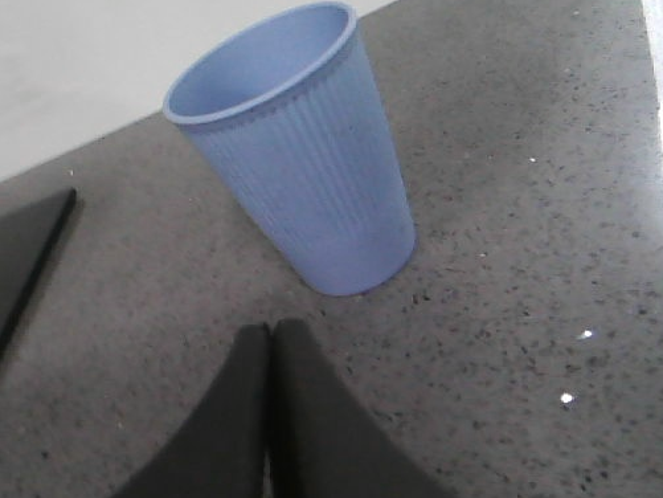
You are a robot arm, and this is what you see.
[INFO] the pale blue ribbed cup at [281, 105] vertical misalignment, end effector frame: up: 2 centimetres
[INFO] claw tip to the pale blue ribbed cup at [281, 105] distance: 12 centimetres
